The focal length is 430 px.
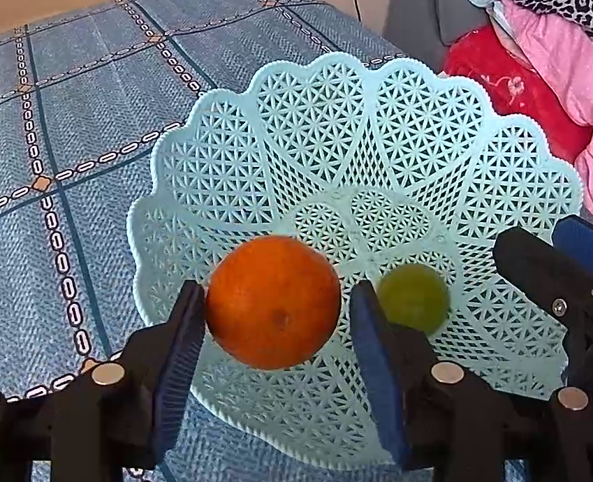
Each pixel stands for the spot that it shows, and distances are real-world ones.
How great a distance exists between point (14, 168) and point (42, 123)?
0.047m

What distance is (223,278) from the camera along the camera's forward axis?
0.111 meters

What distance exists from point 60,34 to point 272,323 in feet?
1.368

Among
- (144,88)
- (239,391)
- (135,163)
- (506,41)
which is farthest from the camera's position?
(506,41)

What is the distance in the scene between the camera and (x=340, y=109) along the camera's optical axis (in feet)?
0.822

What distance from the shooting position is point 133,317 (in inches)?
7.86

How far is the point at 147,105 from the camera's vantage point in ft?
0.940

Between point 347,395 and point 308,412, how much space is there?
0.083ft

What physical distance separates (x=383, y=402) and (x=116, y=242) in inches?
7.36

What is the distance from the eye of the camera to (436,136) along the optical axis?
245 mm

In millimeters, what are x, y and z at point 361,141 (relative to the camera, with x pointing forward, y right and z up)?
(255, 40, 60)

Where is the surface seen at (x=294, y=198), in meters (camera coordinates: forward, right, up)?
(0.248, -0.001, 0.025)

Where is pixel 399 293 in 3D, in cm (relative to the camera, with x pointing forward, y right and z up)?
(19.6, 4.8, -2.5)

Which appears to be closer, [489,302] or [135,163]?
[489,302]

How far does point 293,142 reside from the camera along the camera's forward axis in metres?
0.249

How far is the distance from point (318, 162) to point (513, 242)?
0.470ft

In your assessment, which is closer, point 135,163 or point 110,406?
point 110,406

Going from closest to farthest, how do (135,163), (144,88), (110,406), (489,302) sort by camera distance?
(110,406) < (489,302) < (135,163) < (144,88)

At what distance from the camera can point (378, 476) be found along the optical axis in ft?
0.540

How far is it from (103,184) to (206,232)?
3.44 inches

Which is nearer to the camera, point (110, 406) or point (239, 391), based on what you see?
point (110, 406)

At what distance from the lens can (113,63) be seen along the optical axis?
0.323 metres

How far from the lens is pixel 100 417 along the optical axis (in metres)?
0.065
